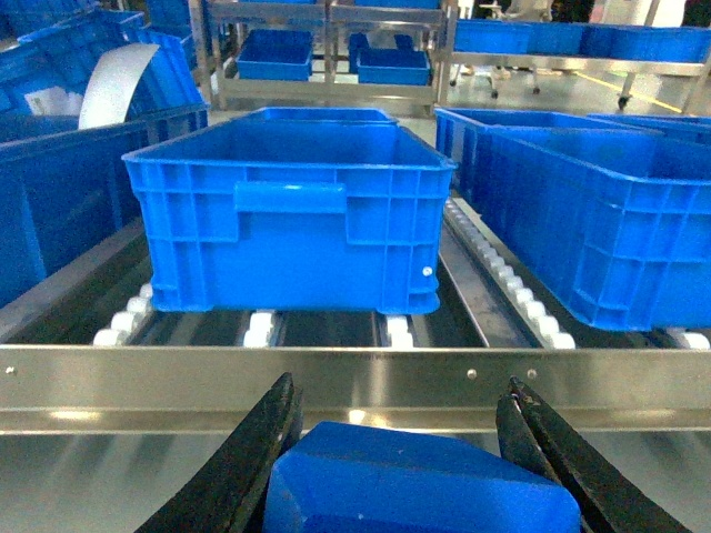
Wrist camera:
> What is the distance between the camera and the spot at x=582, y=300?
19 in.
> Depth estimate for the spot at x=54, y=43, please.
30 in.
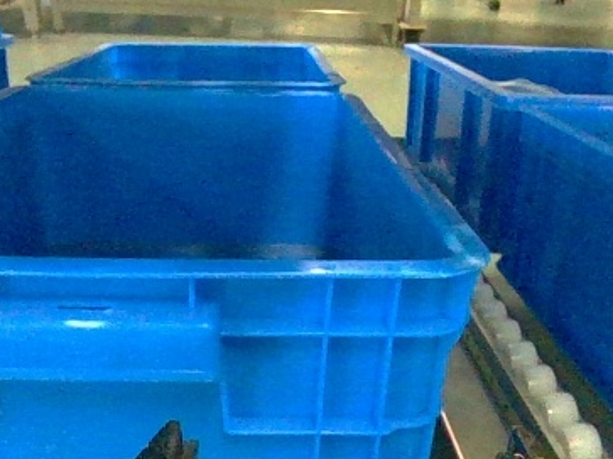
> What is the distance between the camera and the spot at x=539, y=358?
21 in.
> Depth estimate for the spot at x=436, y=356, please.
11 in.
